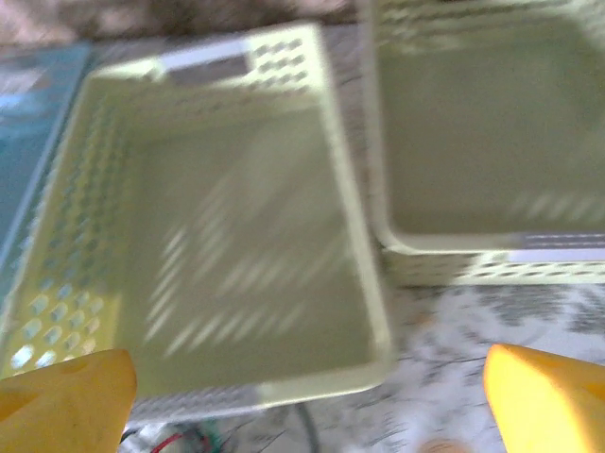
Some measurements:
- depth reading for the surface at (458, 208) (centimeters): 28.8
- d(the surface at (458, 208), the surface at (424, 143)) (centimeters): 7.1
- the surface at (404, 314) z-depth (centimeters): 25.5
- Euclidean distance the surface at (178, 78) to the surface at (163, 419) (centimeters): 29.3
